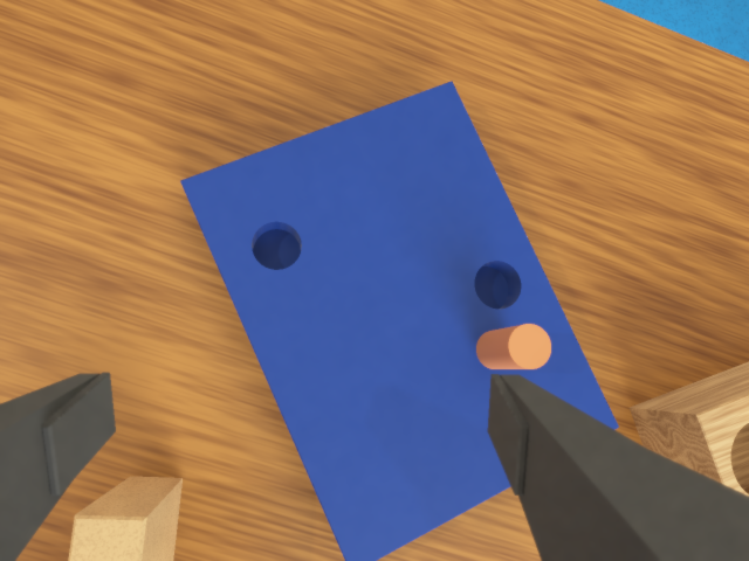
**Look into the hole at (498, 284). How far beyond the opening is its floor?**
1.3cm.

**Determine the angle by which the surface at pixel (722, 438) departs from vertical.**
90 degrees.

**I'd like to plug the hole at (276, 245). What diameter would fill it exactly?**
1.9cm.

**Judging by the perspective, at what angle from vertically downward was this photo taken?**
13 degrees.

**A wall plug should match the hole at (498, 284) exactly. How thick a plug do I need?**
2.0cm.

